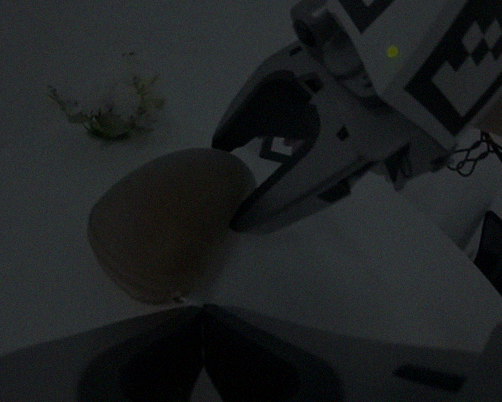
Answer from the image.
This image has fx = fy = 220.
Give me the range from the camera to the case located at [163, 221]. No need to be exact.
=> Around 11 centimetres.
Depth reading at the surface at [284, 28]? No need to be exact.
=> Around 37 centimetres.
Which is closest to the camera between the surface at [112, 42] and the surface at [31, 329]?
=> The surface at [31, 329].
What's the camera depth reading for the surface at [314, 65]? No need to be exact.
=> Around 12 centimetres.
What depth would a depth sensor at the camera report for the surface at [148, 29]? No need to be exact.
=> Around 30 centimetres.
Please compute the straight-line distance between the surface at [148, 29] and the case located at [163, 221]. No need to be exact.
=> Around 40 centimetres.
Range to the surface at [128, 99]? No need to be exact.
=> Around 22 centimetres.
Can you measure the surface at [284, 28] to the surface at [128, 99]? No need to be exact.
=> Around 34 centimetres.
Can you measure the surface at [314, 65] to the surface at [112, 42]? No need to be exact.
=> Around 40 centimetres.
